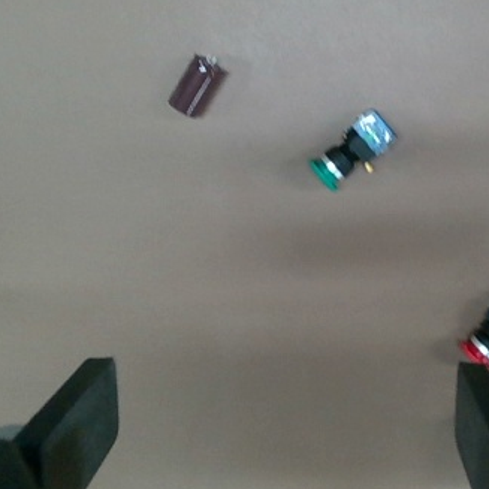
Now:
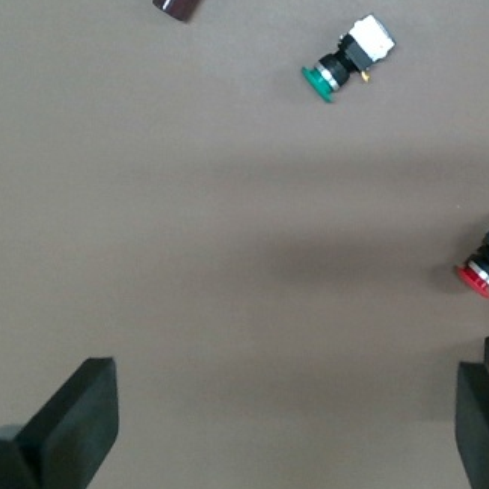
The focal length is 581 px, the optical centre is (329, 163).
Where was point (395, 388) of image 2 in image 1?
[403, 454]
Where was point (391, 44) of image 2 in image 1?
[392, 136]
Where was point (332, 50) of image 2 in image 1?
[337, 142]
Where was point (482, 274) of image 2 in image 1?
[483, 349]
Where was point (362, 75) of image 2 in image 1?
[365, 166]
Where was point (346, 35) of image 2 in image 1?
[350, 128]
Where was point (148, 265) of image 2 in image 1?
[167, 341]
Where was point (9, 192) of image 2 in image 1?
[36, 274]
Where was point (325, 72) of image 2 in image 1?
[330, 164]
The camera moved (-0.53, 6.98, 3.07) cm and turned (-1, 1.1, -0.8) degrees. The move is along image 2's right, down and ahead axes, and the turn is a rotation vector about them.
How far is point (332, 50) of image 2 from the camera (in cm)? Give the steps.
Same point in image 1: (337, 142)
Lens distortion: small
With the camera's turn undone = (337, 142) rotated by (1, -1.1, 0.8) degrees = (326, 132)
Parallax in y = 132 − 50 = 82 px
Pixels from centre = 132 − 163 = -31 px
Depth = (focal length × move down − pixels from centre × move ahead) ÷ parallax = (581 × 6.98 − (-31) × 3.07) ÷ 82 = (4055.38 − (-95.17)) ÷ 82 = 4150.55 ÷ 82 = 50.6 cm
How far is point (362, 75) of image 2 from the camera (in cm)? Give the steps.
Same point in image 1: (365, 166)
Lens distortion: small
With the camera's turn undone = (365, 166) rotated by (1, -1.1, 0.8) degrees = (354, 156)
Parallax in y = 156 − 75 = 81 px
Pixels from centre = 156 − 163 = -7 px
Depth = (focal length × move down − pixels from centre × move ahead) ÷ parallax = (581 × 6.98 − (-7) × 3.07) ÷ 81 = (4055.38 − (-21.49)) ÷ 81 = 4076.87 ÷ 81 = 50.3 cm
